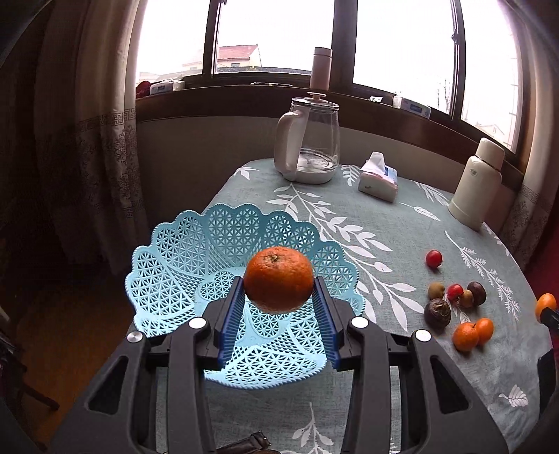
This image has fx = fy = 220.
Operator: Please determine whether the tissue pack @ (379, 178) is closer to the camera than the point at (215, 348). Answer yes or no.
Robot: no
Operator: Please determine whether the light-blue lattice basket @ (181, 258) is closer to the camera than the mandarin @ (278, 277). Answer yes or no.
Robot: no
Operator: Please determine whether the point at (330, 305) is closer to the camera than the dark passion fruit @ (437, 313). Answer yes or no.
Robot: yes
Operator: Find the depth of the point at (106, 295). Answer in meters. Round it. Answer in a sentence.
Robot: The point at (106, 295) lies at roughly 0.88 meters from the camera.
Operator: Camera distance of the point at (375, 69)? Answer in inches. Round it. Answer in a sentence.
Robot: The point at (375, 69) sits 24 inches from the camera.
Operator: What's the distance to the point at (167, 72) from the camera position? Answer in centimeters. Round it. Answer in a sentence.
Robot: Relative to the camera, the point at (167, 72) sits at a depth of 67 centimeters.
